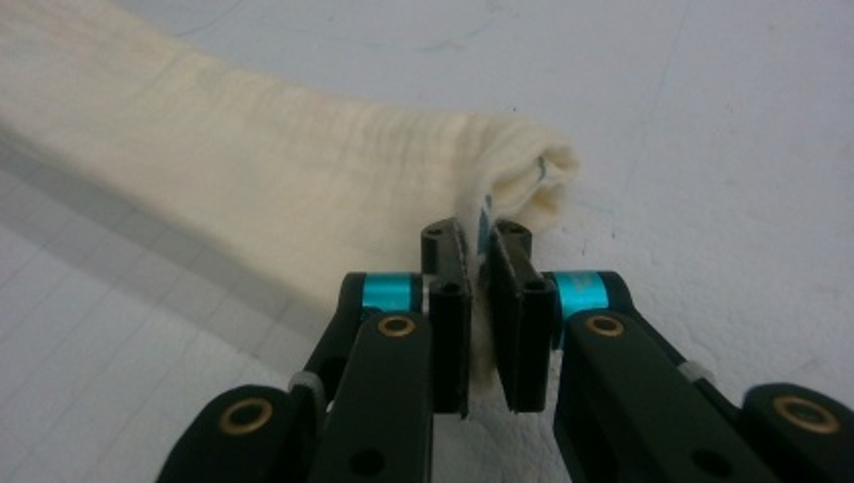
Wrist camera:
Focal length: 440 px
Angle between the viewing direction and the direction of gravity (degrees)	33
